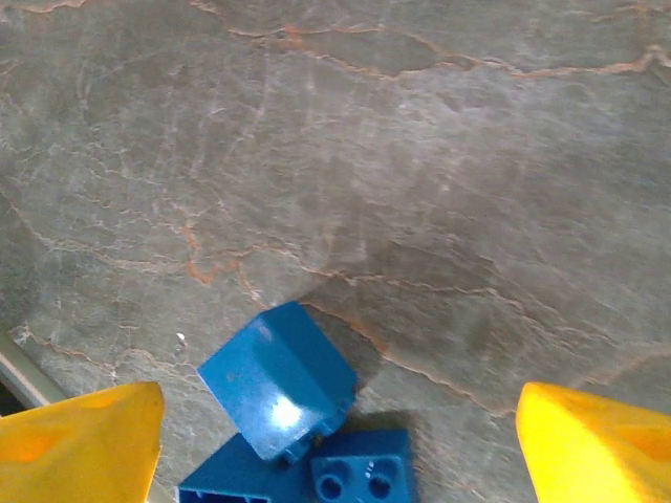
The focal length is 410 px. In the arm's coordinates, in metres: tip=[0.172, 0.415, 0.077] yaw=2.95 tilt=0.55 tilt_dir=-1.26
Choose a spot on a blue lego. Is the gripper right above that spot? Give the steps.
Blue lego: at (280, 379)
Spot straight below the gripper: (386, 347)
Offset right in the image ≈ -0.027 m
Offset up in the image ≈ -0.005 m
Image right, in the arm's axes = (cos(yaw), sin(yaw)) = (cos(2.95), sin(2.95)) = (-0.982, 0.190)
Image up, in the arm's axes = (-sin(yaw), cos(yaw)) = (-0.190, -0.982)
Move = offset right × image right + offset up × image up = -0.027 × (-0.982, 0.190) + (-0.005) × (-0.190, -0.982) = (0.027, 0.000) m
Goal = tip + move = (0.172, 0.415) + (0.027, 0.000) = (0.199, 0.415) m
Length of the move = √(0.027² + 0.000²) = 0.027 m
Lined up (within 0.02 m)? 0.027 ≥ 0.02, so no
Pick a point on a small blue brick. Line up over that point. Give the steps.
Small blue brick: at (234, 476)
Spot straight below the gripper: (386, 347)
Offset right in the image ≈ -0.042 m
Offset up in the image ≈ -0.036 m
Image right, in the arm's axes = (cos(yaw), sin(yaw)) = (cos(2.95), sin(2.95)) = (-0.982, 0.190)
Image up, in the arm's axes = (-sin(yaw), cos(yaw)) = (-0.190, -0.982)
Move = offset right × image right + offset up × image up = -0.042 × (-0.982, 0.190) + (-0.036) × (-0.190, -0.982) = (0.048, 0.027) m
Goal = tip + move = (0.172, 0.415) + (0.048, 0.027) = (0.220, 0.442) m
Length of the move = √(0.048² + 0.027²) = 0.055 m
Already lined up (within 0.02 m)? 0.055 ≥ 0.02, so no
